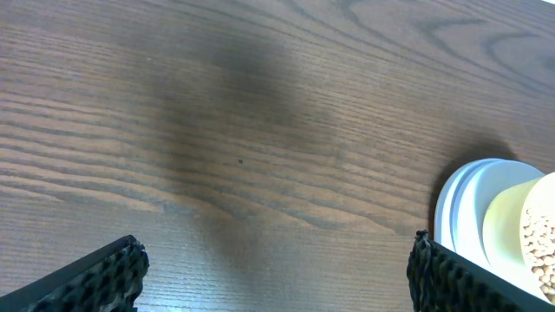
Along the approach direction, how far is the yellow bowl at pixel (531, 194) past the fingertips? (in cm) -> Close to 11.9 cm.
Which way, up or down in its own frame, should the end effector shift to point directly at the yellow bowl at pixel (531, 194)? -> It's down in the gripper's frame.
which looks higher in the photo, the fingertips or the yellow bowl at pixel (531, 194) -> In the photo, the yellow bowl at pixel (531, 194) appears higher than the fingertips.
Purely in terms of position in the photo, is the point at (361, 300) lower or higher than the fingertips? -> In the photo, the point at (361, 300) appears lower than the fingertips.
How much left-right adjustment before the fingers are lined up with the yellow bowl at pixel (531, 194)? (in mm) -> My estimate is 204 mm right.
